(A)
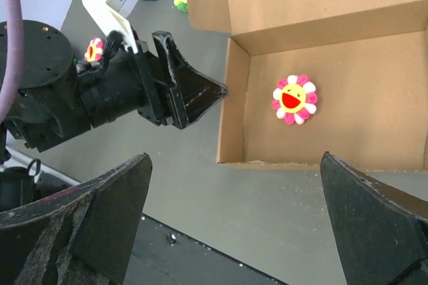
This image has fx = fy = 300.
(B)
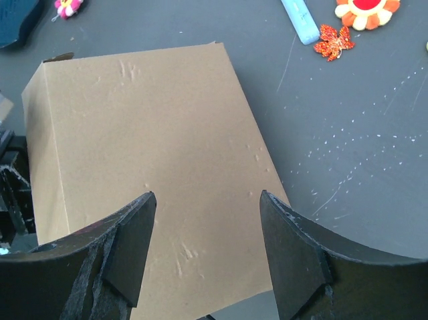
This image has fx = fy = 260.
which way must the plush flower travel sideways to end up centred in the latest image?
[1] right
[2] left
2
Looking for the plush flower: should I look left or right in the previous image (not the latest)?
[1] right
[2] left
1
